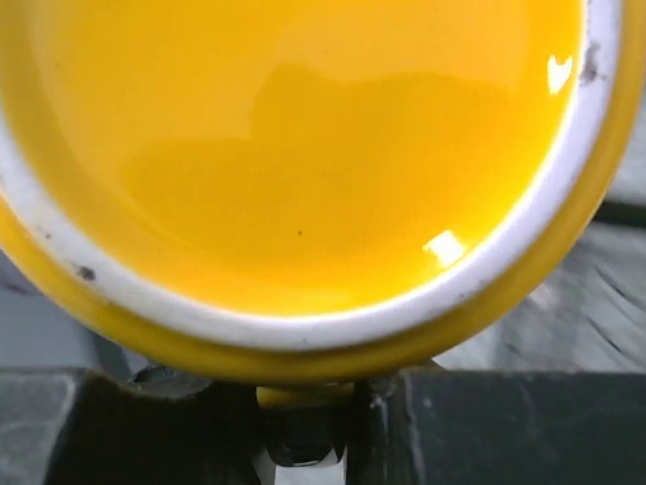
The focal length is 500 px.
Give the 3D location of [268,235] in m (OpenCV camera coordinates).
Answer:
(-0.008, -0.001, 0.078)

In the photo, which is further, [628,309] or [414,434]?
[628,309]

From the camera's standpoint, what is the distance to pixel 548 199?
0.07 metres

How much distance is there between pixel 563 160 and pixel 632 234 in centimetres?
35.3

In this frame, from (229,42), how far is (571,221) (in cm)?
5.9

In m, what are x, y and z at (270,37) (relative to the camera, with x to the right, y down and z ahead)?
(-0.009, -0.033, 0.080)

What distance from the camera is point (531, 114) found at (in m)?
0.07

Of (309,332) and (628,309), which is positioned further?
(628,309)

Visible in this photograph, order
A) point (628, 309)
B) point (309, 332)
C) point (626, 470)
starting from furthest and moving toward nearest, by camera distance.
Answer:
point (628, 309) → point (309, 332) → point (626, 470)

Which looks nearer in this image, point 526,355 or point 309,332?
point 309,332

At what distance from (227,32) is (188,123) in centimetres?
1.6

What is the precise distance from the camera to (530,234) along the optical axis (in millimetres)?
70

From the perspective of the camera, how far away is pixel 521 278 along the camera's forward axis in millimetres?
72

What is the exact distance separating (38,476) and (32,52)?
6.6 cm

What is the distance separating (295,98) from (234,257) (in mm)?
27

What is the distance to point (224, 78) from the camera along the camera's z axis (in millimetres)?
80

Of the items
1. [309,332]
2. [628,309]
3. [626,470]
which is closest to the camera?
[626,470]

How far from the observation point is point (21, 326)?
0.59m

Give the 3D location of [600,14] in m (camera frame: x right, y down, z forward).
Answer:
(0.039, -0.032, 0.068)

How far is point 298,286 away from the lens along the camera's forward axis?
75 millimetres

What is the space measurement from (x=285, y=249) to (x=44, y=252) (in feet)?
0.11

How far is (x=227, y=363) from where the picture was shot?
6.9 centimetres

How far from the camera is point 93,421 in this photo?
32mm
